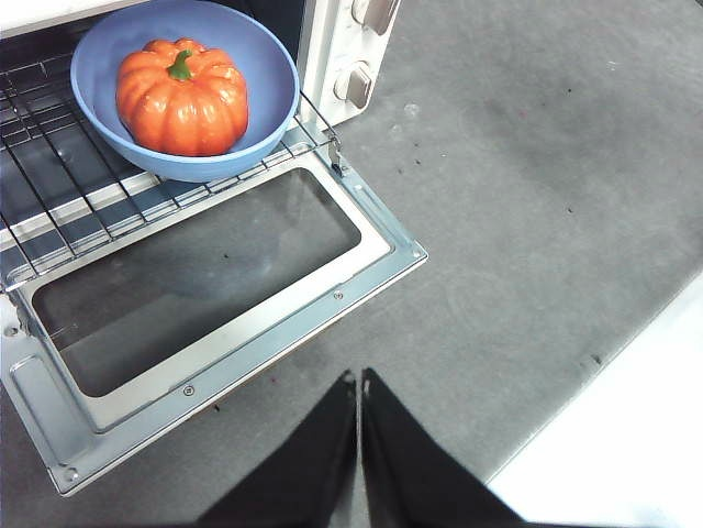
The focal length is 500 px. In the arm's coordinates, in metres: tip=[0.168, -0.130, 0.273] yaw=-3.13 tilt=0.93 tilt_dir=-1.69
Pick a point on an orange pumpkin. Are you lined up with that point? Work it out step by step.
Orange pumpkin: pixel (181, 90)
Going straight down, the gripper lands at: (297, 509)
Offset right in the image ~ -0.092 m
Offset up in the image ~ 0.209 m
Image right, in the arm's axes = (cos(yaw), sin(yaw)) = (cos(-3.13), sin(-3.13)) = (-1.000, -0.012)
Image up, in the arm's axes = (-sin(yaw), cos(yaw)) = (0.012, -1.000)
Move = offset right * image right + offset up * image up = -0.092 * (-1.000, -0.012) + 0.209 * (0.012, -1.000) = (0.095, -0.208) m
Target = tip + move = (0.168, -0.130) + (0.095, -0.208) = (0.263, -0.338) m
Length of the move = sqrt(0.095**2 + (-0.208)**2) = 0.229 m
Lined up (within 0.02 m)? 0.229 >= 0.02, so no
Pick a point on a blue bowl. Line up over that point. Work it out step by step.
Blue bowl: pixel (259, 55)
Going straight down, the gripper lands at: (297, 509)
Offset right in the image ~ -0.053 m
Offset up in the image ~ 0.279 m
Image right, in the arm's axes = (cos(yaw), sin(yaw)) = (cos(-3.13), sin(-3.13)) = (-1.000, -0.012)
Image up, in the arm's axes = (-sin(yaw), cos(yaw)) = (0.012, -1.000)
Move = offset right * image right + offset up * image up = -0.053 * (-1.000, -0.012) + 0.279 * (0.012, -1.000) = (0.056, -0.278) m
Target = tip + move = (0.168, -0.130) + (0.056, -0.278) = (0.224, -0.408) m
Length of the move = sqrt(0.056**2 + (-0.278)**2) = 0.284 m
Lined up before the move (within 0.02 m)? 0.284 >= 0.02, so no
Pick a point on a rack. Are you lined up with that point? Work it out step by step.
Rack: pixel (67, 206)
Going straight down, the gripper lands at: (297, 509)
Offset right in the image ~ -0.178 m
Offset up in the image ~ 0.186 m
Image right, in the arm's axes = (cos(yaw), sin(yaw)) = (cos(-3.13), sin(-3.13)) = (-1.000, -0.012)
Image up, in the arm's axes = (-sin(yaw), cos(yaw)) = (0.012, -1.000)
Move = offset right * image right + offset up * image up = -0.178 * (-1.000, -0.012) + 0.186 * (0.012, -1.000) = (0.180, -0.184) m
Target = tip + move = (0.168, -0.130) + (0.180, -0.184) = (0.348, -0.314) m
Length of the move = sqrt(0.180**2 + (-0.184)**2) = 0.257 m
Lined up (within 0.02 m)? 0.257 >= 0.02, so no
